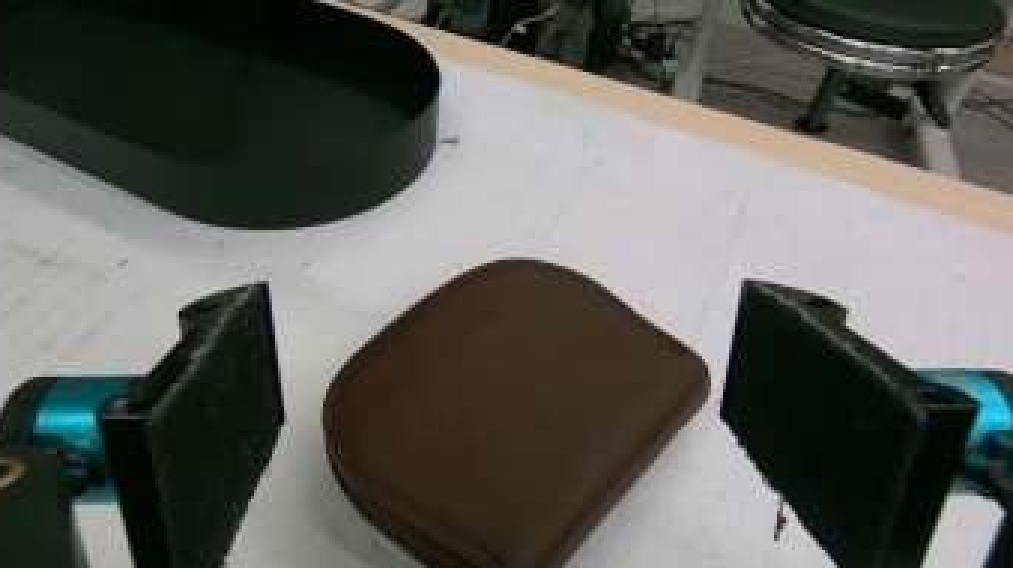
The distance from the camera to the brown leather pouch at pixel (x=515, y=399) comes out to 184 mm.
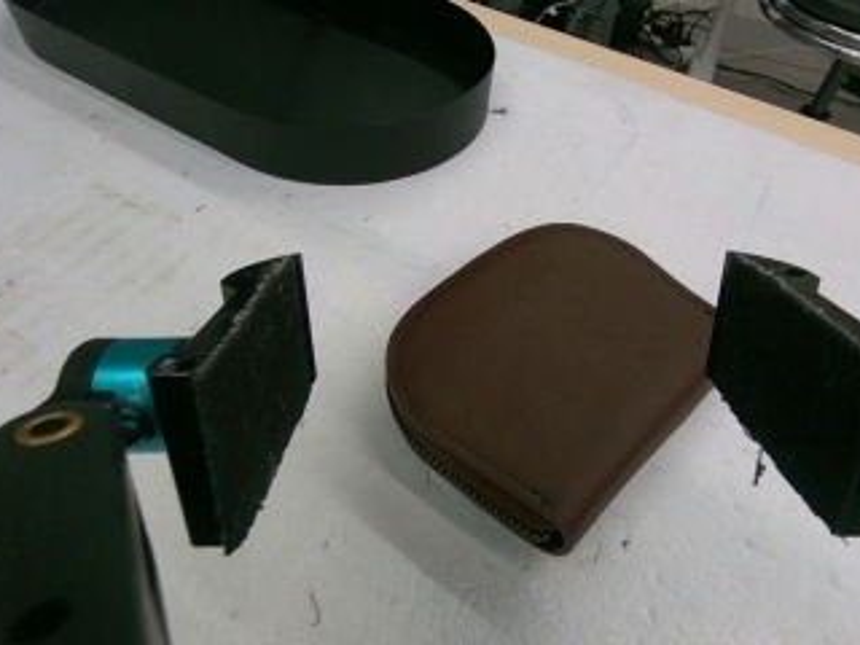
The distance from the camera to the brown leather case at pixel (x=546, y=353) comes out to 179 mm.
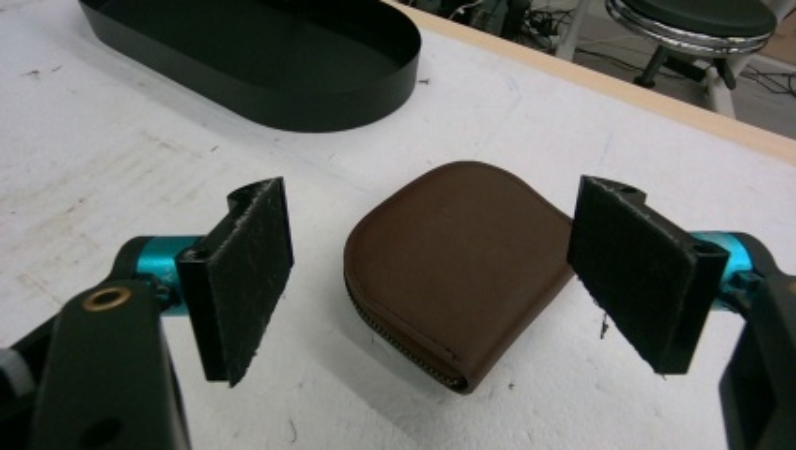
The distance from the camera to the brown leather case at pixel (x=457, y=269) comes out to 173 mm.
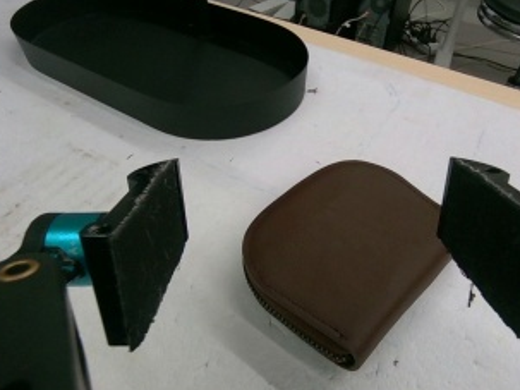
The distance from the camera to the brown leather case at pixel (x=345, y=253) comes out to 178 mm.
